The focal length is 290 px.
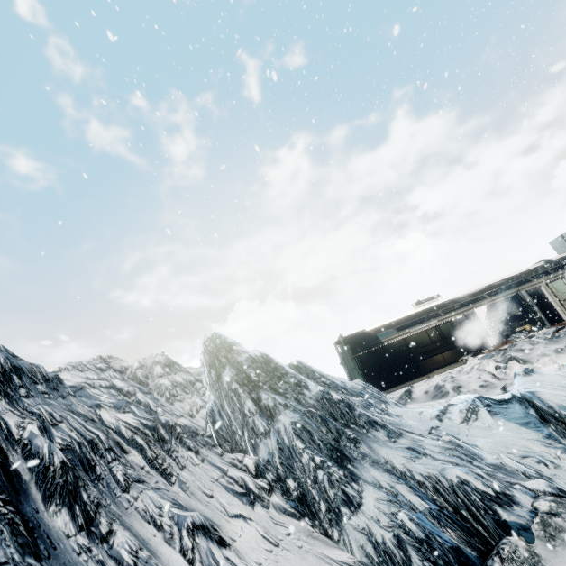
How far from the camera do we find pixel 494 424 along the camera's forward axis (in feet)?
19.5

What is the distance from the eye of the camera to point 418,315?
22.7 meters

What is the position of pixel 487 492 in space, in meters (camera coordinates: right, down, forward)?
(2.77, 2.86, 3.91)

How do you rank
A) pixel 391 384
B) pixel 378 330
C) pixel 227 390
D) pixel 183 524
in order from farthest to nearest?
pixel 378 330 → pixel 391 384 → pixel 227 390 → pixel 183 524

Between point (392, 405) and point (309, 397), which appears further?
point (392, 405)

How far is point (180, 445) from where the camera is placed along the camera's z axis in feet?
16.5

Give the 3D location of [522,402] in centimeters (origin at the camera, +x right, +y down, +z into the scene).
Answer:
(498, 251, 600)

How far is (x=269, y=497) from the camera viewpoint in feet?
15.4

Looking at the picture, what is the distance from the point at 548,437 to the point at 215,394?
7.01 metres

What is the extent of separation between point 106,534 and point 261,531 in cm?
205

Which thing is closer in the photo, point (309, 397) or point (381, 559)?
point (381, 559)

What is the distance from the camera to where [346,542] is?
4125 mm

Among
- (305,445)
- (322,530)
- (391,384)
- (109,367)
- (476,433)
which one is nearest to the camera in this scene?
(322,530)

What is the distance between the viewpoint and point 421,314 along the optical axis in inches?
893

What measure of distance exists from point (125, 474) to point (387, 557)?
3555 millimetres

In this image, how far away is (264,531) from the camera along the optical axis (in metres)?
3.97

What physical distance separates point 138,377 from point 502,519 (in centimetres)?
908

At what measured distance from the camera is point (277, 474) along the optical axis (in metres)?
5.24

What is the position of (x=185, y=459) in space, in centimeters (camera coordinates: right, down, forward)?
(-164, 297, 483)

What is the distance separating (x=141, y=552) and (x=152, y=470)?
146cm

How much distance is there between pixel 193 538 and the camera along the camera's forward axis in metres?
3.21

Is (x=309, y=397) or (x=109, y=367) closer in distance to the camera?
(x=309, y=397)

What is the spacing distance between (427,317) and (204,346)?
22.6 meters
